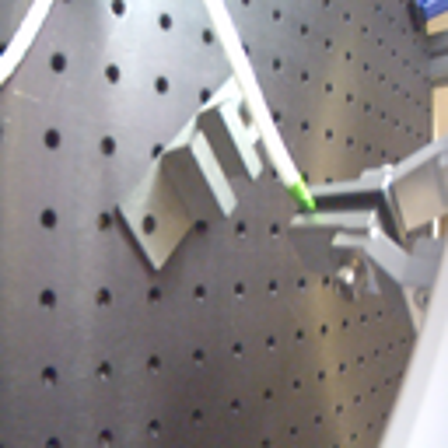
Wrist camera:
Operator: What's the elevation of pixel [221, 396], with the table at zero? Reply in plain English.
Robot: Its height is 0.000 meters.
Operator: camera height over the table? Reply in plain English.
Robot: The camera is at 0.157 meters.
